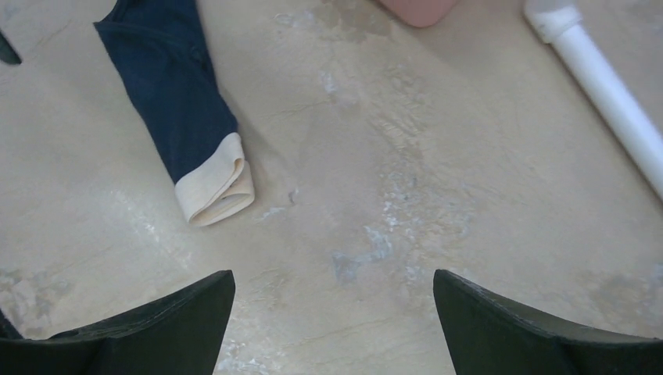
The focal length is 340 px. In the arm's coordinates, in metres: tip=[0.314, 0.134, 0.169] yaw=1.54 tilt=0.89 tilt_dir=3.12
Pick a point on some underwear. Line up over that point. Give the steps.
Underwear: at (150, 29)
Where the gripper would land: (333, 260)
Error right in the picture ≈ -0.172 m
Error up in the picture ≈ 0.215 m
Picture right, in the arm's axes = (cos(yaw), sin(yaw)) = (cos(1.54), sin(1.54)) = (0.031, 1.000)
Picture up, in the arm's axes = (-sin(yaw), cos(yaw)) = (-1.000, 0.031)
Move = error right × picture right + error up × picture up = -0.172 × (0.031, 1.000) + 0.215 × (-1.000, 0.031) = (-0.220, -0.165) m
New position = tip + move = (0.314, 0.134) + (-0.220, -0.165) = (0.094, -0.031) m
Length of the move = √((-0.220)² + (-0.165)²) = 0.275 m
Already lined up (within 0.02 m)? 0.275 ≥ 0.02, so no
